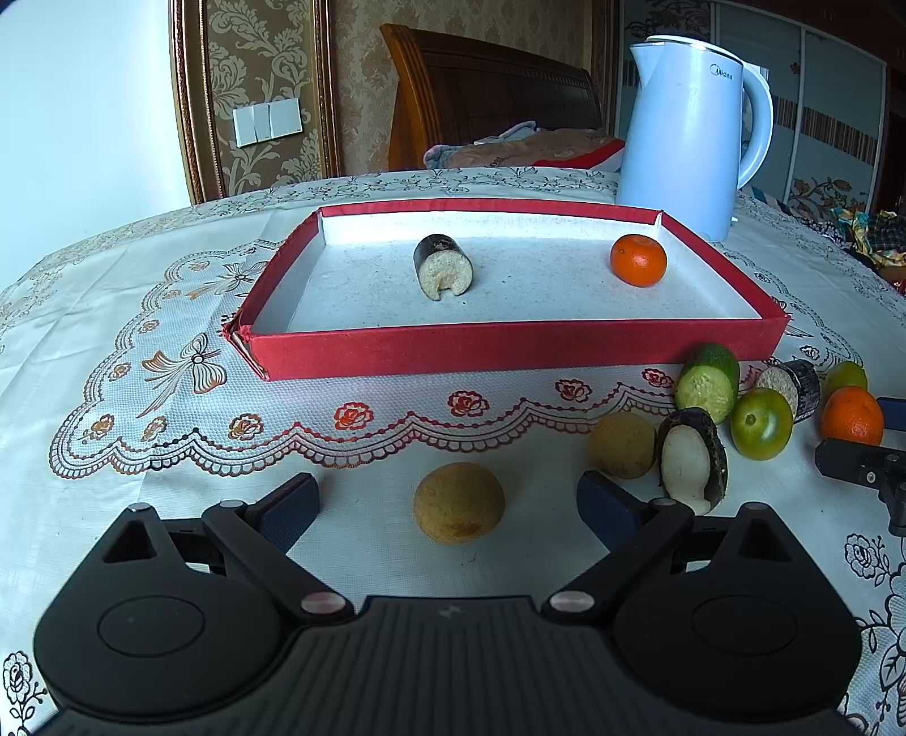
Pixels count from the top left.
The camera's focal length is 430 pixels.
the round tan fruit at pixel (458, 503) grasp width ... 3.1 cm
